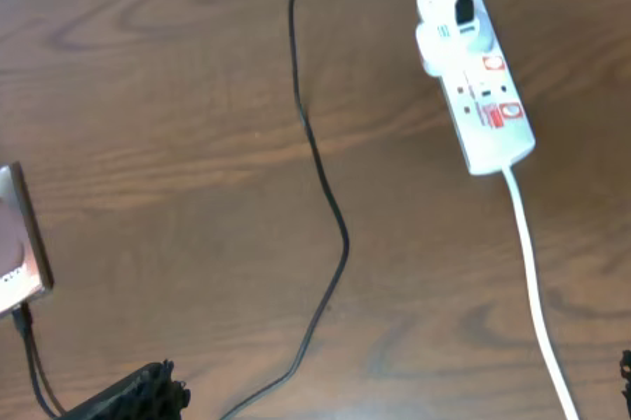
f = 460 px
The black plug at pixel (466, 3) sits on which side of the fingers, left or right? Answer: The answer is right.
At what distance from the camera does the black plug at pixel (466, 3) appear? Answer: Roughly 0.401 metres.
How much do I need to move up or down, in my own frame, to center the gripper on the black plug at pixel (466, 3)? Answer: 0.078 metres up.
